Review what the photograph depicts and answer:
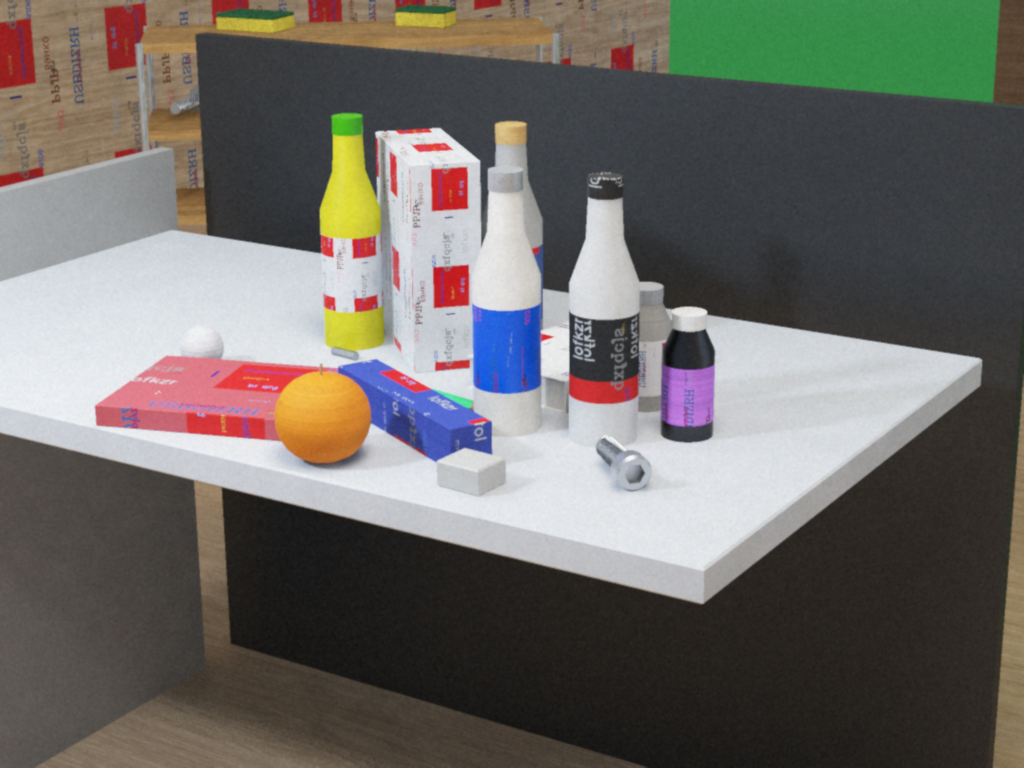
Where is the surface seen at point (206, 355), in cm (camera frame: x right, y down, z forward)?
(-29.3, -2.7, 186.2)

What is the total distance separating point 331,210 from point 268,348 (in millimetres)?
158

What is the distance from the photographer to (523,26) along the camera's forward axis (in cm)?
331.1

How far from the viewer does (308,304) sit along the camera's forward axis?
2104 millimetres

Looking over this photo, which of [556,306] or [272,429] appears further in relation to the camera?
[556,306]

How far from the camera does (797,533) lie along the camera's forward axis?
2.167m

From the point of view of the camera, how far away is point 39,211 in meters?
2.237

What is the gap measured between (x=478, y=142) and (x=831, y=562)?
0.628 meters

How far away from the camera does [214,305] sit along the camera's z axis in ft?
6.899

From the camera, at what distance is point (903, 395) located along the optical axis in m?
1.795

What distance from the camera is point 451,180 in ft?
5.971

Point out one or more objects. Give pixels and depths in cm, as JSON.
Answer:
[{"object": "bottle", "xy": [351, 245], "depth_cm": 190.7}]

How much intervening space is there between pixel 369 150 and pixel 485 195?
171mm

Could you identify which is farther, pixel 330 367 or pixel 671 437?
pixel 330 367

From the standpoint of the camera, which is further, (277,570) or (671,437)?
(277,570)

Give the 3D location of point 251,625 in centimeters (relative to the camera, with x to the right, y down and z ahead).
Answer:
(-35.9, 33.3, 267.4)

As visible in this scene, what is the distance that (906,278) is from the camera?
2015mm

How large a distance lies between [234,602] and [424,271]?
0.981m
